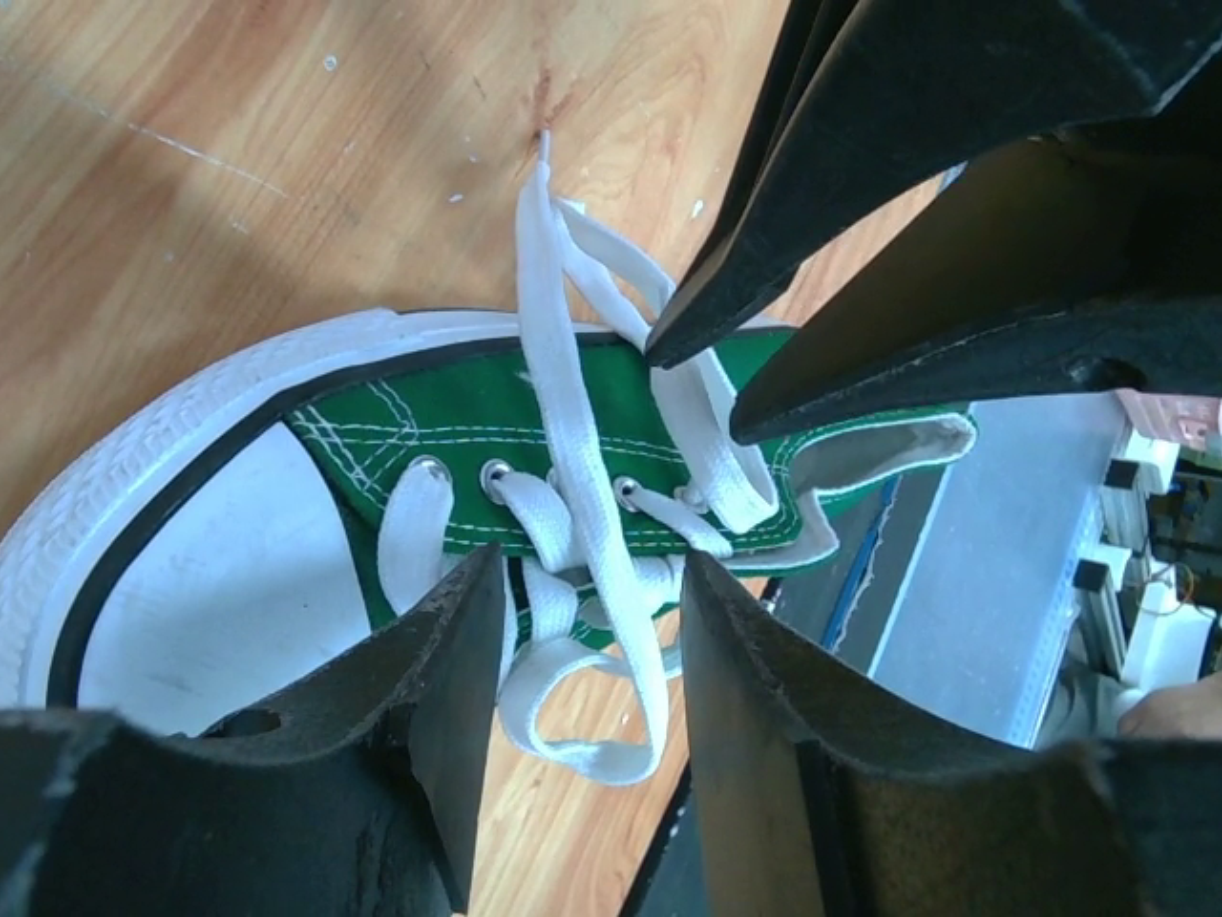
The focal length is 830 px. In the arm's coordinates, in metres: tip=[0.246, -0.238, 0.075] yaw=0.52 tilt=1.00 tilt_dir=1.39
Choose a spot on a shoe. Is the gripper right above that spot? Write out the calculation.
Shoe: pixel (390, 440)
Where the gripper would land: (519, 540)
Offset right in the picture ≈ -0.020 m
Offset up in the picture ≈ 0.021 m
Picture right, in the arm's axes = (cos(yaw), sin(yaw)) = (cos(0.52), sin(0.52)) = (0.868, 0.497)
Picture up, in the arm's axes = (-sin(yaw), cos(yaw)) = (-0.497, 0.868)
Move = offset right × picture right + offset up × picture up = -0.020 × (0.868, 0.497) + 0.021 × (-0.497, 0.868) = (-0.028, 0.008) m
Target = tip + move = (0.246, -0.238) + (-0.028, 0.008) = (0.218, -0.230) m
Distance to move = √((-0.028)² + 0.008²) = 0.029 m
Lined up (within 0.02 m)? 0.029 ≥ 0.02, so no
